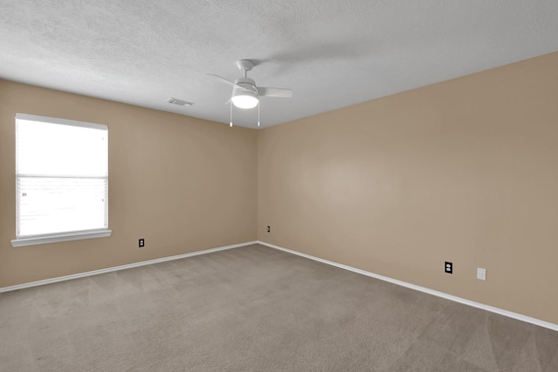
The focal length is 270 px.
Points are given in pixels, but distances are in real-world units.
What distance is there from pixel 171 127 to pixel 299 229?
9.62 ft

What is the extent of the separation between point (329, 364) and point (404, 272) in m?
2.01

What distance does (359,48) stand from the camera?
2.44 metres

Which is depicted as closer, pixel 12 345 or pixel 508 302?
pixel 12 345

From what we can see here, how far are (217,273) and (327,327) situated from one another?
2.03 metres

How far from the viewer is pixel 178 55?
2598 millimetres

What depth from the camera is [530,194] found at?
2548mm

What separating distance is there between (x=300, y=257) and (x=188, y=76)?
3401 millimetres

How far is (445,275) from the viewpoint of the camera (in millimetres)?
3112

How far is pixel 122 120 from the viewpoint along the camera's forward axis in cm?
415

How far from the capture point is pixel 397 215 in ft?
11.7

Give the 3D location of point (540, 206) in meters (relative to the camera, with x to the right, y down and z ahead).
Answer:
(2.51, 0.20, 2.49)

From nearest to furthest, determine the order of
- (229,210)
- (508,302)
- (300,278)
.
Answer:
(508,302), (300,278), (229,210)

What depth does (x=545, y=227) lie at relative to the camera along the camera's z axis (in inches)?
96.9

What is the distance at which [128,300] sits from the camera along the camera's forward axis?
3062 mm

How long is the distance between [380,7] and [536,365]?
2.87m

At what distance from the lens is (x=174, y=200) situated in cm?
473

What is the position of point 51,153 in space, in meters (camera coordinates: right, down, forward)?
(-3.01, -0.43, 3.59)

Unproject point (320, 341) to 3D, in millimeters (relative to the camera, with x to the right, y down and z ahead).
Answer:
(356, 1326, 2264)

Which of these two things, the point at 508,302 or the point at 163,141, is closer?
the point at 508,302

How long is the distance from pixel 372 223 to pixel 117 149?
4000mm

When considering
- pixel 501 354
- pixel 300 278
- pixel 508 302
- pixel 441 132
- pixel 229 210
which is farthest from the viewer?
pixel 229 210
